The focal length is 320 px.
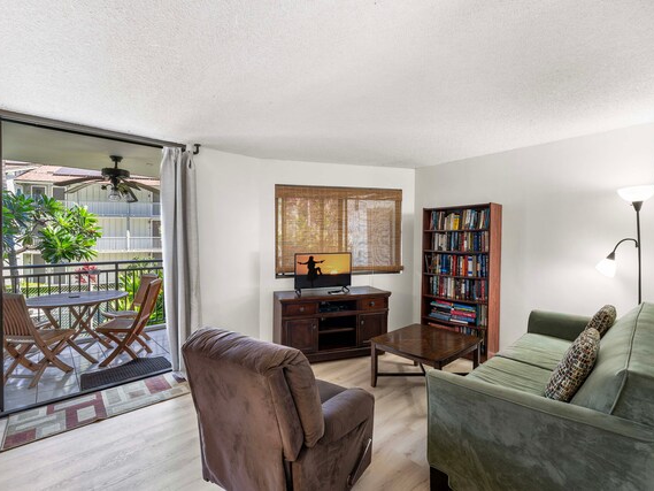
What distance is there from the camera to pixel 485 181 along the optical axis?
3.74 metres

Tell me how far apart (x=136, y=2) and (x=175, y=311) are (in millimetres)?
2519

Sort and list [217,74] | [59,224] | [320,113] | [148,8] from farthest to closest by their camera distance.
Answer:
[59,224]
[320,113]
[217,74]
[148,8]

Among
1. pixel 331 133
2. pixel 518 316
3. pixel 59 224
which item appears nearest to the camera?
pixel 331 133

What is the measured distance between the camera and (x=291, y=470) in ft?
4.45

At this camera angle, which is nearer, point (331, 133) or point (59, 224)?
point (331, 133)

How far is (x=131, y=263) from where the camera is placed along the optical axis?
14.3 feet

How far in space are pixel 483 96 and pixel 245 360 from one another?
7.07ft

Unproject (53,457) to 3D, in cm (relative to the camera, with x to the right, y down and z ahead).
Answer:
(-168, 130, 195)

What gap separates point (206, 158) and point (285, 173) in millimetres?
925

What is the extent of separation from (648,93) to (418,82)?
1519 mm

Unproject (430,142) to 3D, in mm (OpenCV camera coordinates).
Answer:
(1014, -1019, 3213)

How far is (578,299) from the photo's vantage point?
3073 millimetres

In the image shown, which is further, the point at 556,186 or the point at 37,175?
the point at 37,175

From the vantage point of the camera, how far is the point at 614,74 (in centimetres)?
187

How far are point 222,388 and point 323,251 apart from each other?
2.71 m

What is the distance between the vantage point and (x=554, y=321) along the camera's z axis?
9.51 ft

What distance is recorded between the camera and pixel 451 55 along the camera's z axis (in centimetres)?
167

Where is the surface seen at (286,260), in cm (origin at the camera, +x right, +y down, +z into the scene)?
(-49, 18, 389)

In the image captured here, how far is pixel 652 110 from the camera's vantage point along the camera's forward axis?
7.92 ft

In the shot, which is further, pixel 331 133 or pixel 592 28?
pixel 331 133

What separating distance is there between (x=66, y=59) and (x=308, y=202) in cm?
262

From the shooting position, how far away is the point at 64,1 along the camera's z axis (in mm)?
1244
